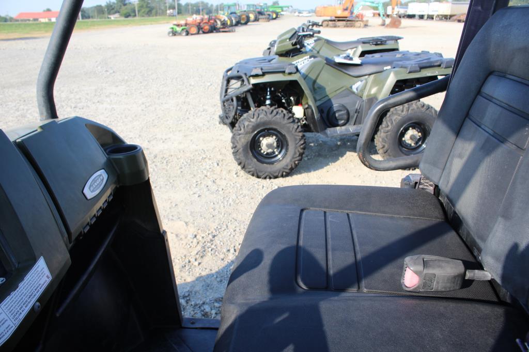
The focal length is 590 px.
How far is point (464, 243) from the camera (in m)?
1.281
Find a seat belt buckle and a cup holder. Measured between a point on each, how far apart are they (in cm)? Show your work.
Seat belt buckle: at (437, 274), depth ≈ 110.8 cm
Cup holder: at (128, 163), depth ≈ 116.2 cm
Gap across the image ≈ 63.4 cm
Depth gap = 116.2 - 110.8 = 5.4 cm
Straight-line distance = sqrt(gap across the image^2 + depth gap^2) = sqrt(63.4^2 + 5.4^2) = 63.6 cm
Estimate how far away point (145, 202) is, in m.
1.249
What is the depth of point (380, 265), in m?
1.212
